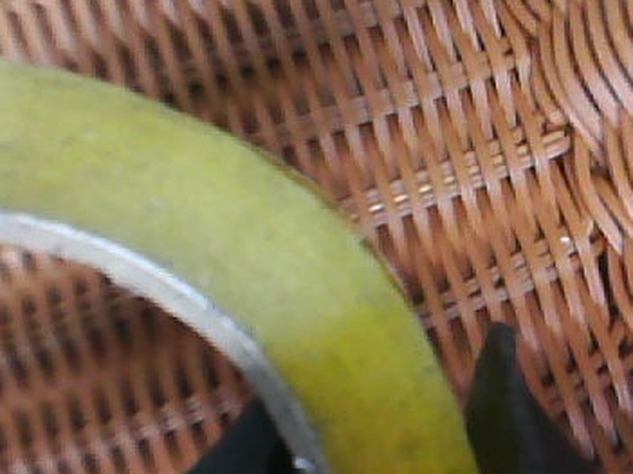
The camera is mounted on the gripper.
Depth of the point at 85,327 from the viewer?
a) 18.3 cm
b) 12.1 cm
c) 8.0 cm
-> a)
Between the point at 534,22 and the point at 85,327, how far is it?
a) 7.0 cm
b) 10.7 cm
c) 16.4 cm
d) 25.1 cm
-> b)
Please tell me the depth of the point at 157,446 as seen from the camera.
a) 18.0 cm
b) 62.6 cm
c) 116.8 cm
d) 33.6 cm
-> a)
Next, the distance between the point at 536,264 and the point at 157,446.
a) 15.1 cm
b) 4.6 cm
c) 27.4 cm
d) 8.3 cm
-> d)
For this image, determine the depth of the point at 534,22.
a) 45.3 cm
b) 27.5 cm
c) 74.7 cm
d) 16.7 cm
-> d)
What's the as-the-crow-flies distance from the point at 520,146 to the point at 159,424?
a) 13.5 cm
b) 9.1 cm
-> b)
What's the camera's distance to the point at 287,85?
a) 5.9 cm
b) 18.1 cm
c) 8.6 cm
d) 12.4 cm
-> b)
